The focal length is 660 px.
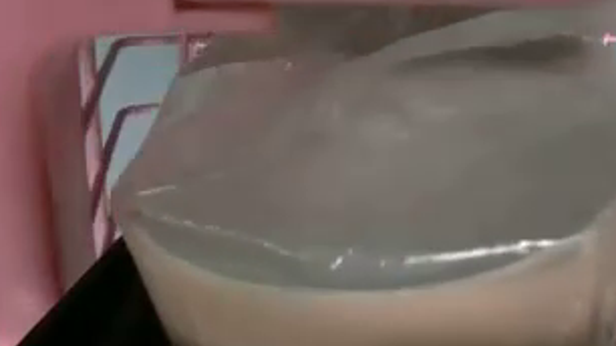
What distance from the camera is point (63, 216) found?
0.366 ft

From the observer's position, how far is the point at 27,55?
0.308 ft

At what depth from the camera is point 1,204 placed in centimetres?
10.3

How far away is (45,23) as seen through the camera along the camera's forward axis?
0.304ft

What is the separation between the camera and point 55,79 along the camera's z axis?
0.10 meters

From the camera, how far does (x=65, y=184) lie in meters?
0.11

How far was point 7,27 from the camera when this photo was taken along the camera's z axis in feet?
0.30
